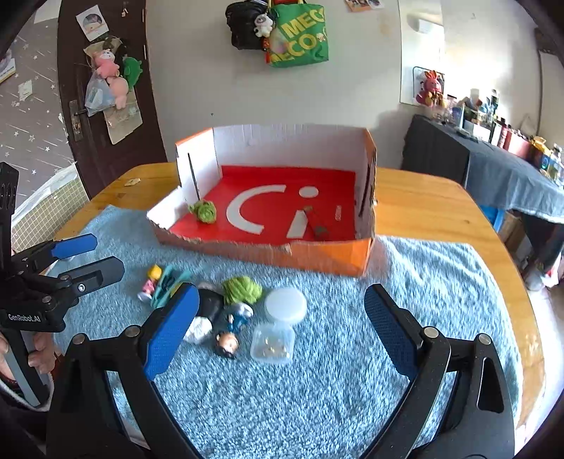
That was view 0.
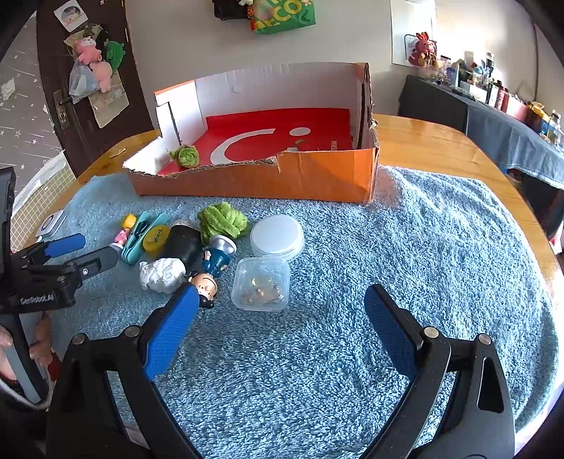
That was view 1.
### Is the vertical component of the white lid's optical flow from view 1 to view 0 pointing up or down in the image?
Down

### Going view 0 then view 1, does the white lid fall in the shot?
No

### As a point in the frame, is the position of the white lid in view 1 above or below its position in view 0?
Above

